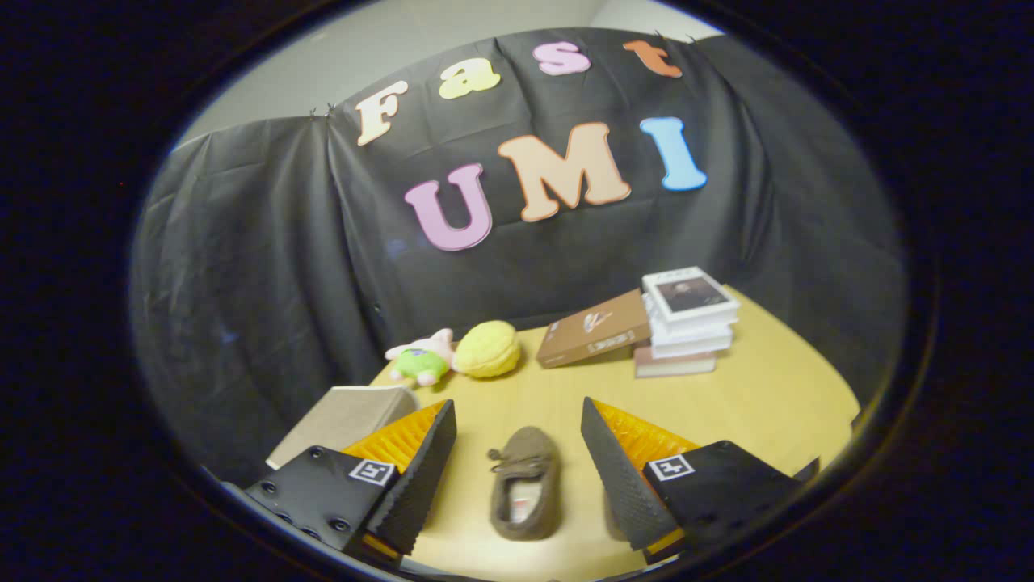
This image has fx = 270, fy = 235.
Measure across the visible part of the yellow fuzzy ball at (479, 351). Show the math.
Actual size ≈ 16.4 cm
Opposite edges: (453, 358), (518, 342)
Size in the image = √((518 − 453)² + (358 − 342)²) = 67 px
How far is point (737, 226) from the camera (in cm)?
63.5
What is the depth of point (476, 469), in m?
0.35
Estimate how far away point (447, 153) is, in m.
0.73
